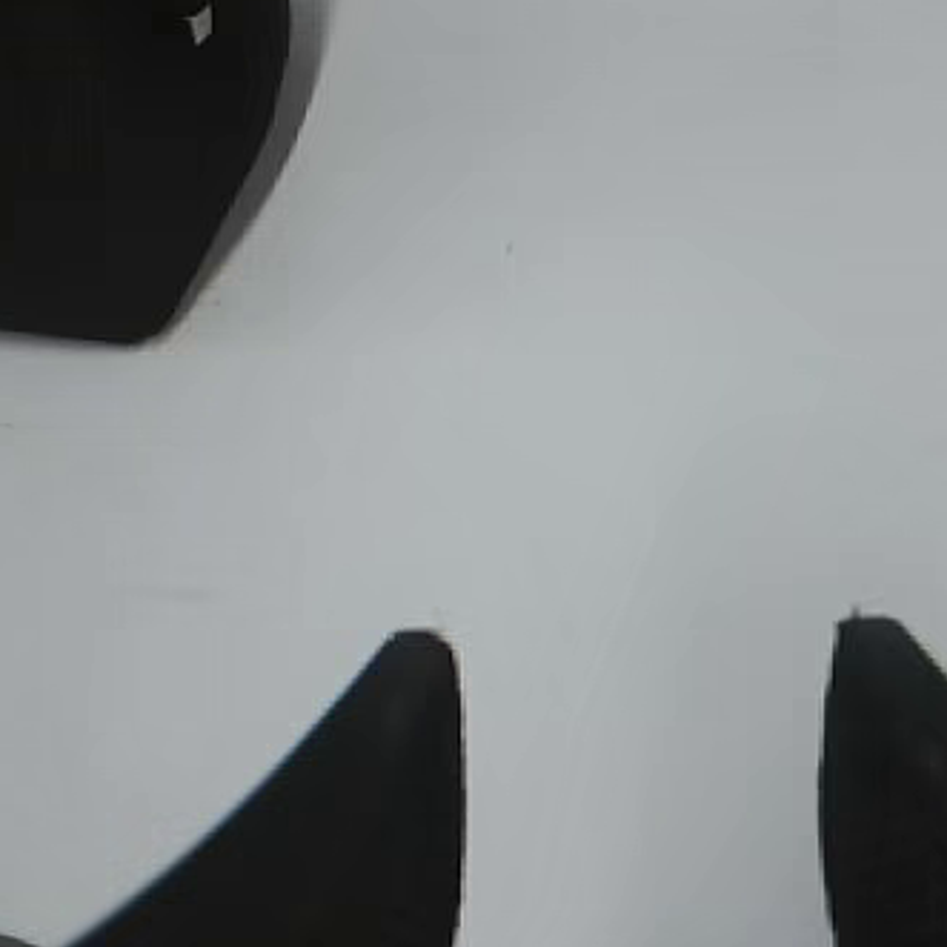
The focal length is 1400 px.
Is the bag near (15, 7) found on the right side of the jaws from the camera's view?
nope
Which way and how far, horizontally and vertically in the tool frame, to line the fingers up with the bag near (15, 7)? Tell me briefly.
You'd move 151 mm left and 26 mm up.
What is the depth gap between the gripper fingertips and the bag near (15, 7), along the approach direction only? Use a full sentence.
For the fingertips to be even with the bag near (15, 7), the arm must advance 267 mm.
